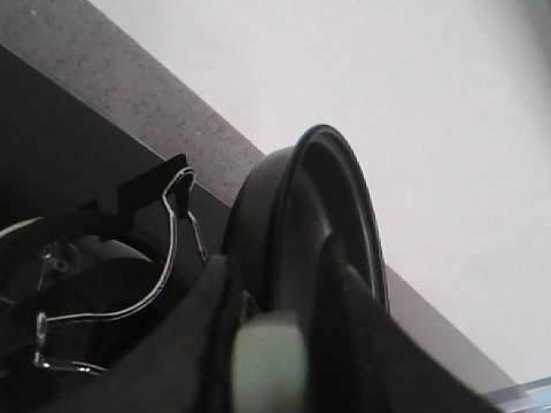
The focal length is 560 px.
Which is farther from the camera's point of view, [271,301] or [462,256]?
[462,256]

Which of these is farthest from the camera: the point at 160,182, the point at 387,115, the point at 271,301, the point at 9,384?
the point at 387,115

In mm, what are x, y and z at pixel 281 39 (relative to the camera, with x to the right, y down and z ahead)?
(5, -132, 440)

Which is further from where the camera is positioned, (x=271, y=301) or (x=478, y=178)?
(x=478, y=178)

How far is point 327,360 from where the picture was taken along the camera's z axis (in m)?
0.10

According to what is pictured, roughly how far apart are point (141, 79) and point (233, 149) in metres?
0.11

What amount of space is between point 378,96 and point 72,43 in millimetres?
256

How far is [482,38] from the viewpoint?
0.45m

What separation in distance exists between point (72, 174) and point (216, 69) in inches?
7.03

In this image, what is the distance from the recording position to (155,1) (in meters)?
0.41

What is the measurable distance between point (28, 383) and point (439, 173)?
46.1 centimetres

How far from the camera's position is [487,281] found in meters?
0.79

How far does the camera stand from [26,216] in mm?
291

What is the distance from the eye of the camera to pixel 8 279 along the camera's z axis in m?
0.25

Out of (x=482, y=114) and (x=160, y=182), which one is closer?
(x=160, y=182)

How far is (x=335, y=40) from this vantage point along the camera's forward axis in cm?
44.3

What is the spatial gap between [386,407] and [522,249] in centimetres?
71.8

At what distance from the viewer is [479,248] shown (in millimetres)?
714

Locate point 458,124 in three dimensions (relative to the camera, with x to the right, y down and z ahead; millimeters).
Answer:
(174, -78, 528)

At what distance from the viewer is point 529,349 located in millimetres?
990

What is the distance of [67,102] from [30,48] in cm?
3.9

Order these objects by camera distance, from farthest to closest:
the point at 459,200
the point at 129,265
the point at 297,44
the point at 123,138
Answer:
the point at 459,200, the point at 297,44, the point at 123,138, the point at 129,265

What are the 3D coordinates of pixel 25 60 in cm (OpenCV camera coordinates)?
(-14.8, -8.7, 33.5)
